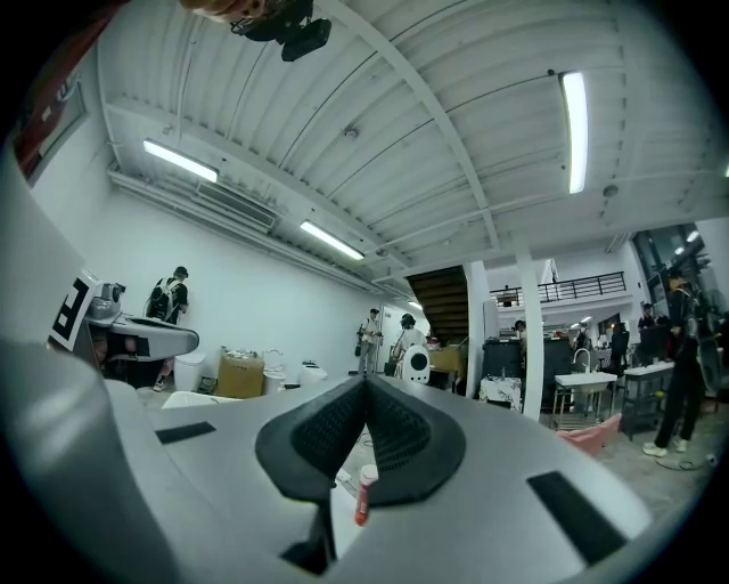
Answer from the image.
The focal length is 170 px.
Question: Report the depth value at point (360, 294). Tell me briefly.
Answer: That's 4.72 meters.

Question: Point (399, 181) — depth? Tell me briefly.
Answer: Somewhere near 1.82 meters.

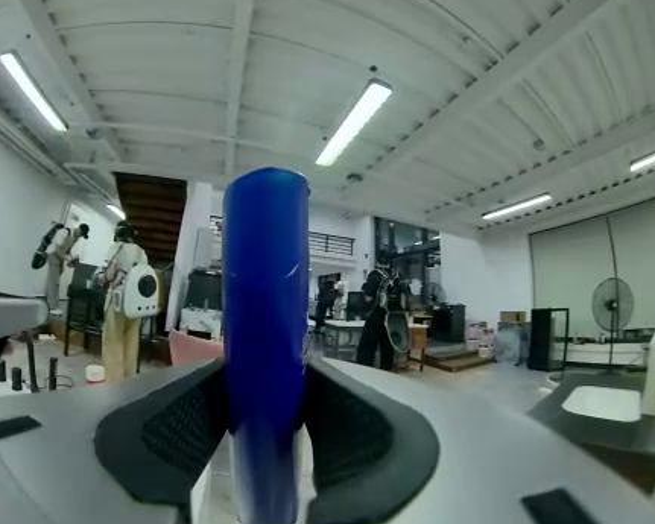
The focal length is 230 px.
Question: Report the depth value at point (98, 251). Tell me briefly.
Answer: That's 3.76 meters.

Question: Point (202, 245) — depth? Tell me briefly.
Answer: Somewhere near 3.94 meters.

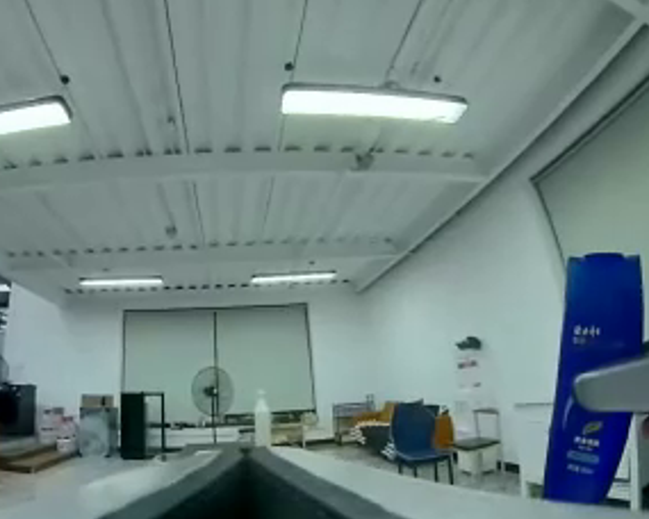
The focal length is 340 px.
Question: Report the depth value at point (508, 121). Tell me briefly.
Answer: That's 2.77 meters.

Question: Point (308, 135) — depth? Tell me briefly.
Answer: Somewhere near 2.63 meters.

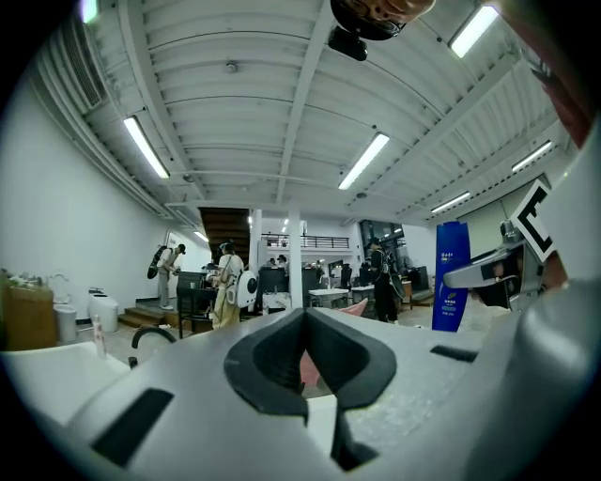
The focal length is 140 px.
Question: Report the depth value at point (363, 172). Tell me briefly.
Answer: That's 2.45 meters.

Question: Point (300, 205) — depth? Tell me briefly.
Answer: Somewhere near 3.35 meters.

